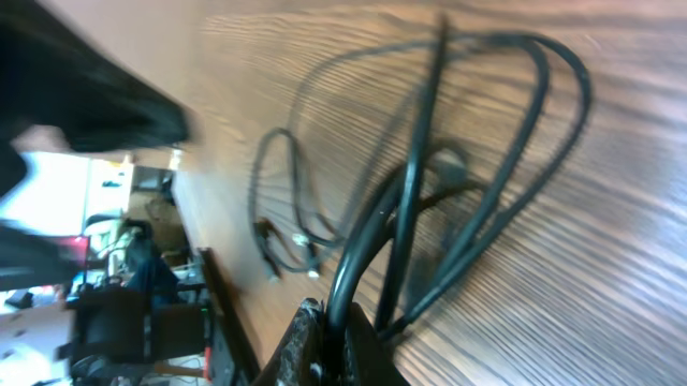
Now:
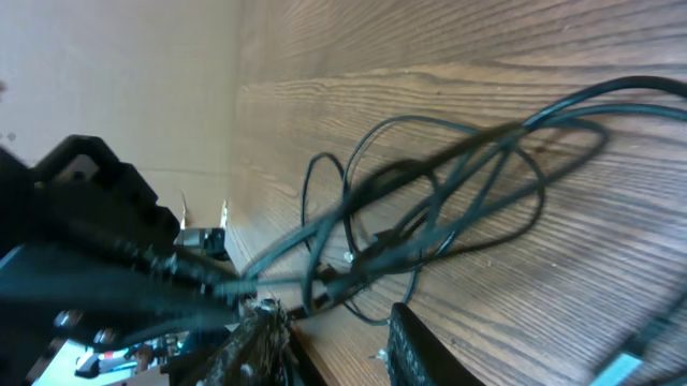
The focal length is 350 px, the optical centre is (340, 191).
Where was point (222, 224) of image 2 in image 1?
[173, 166]
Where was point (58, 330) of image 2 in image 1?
moved
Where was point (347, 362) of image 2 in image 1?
[270, 320]
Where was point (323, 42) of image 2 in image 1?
out of view
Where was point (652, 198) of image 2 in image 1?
[595, 176]
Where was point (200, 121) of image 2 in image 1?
[157, 50]
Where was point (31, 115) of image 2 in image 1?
out of view
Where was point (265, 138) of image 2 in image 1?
[223, 77]
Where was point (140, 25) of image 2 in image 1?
out of view
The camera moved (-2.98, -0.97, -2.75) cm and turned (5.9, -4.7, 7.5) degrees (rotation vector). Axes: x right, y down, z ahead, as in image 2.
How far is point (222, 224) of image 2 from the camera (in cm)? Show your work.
In image 1: (173, 166)
Lens distortion: small
Corrected for the turn = (173, 166) rotated by (-5.9, 4.7, -7.5) degrees = (207, 222)
Shift in x = 207 - 222 = -15 px
Pixels from centre = 207 - 340 = -133 px
Depth = (focal length * move right - pixels from centre * move ahead) / shift = (350 * (-2.98) - (-133) * (-2.75)) / (-15) = (-1043 - 365.75) / (-15) = -1408.75 / (-15) = 93.9 cm
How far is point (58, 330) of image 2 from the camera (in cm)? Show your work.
In image 1: it moved, so can't triangulate
Depth ≈ 13.5 cm
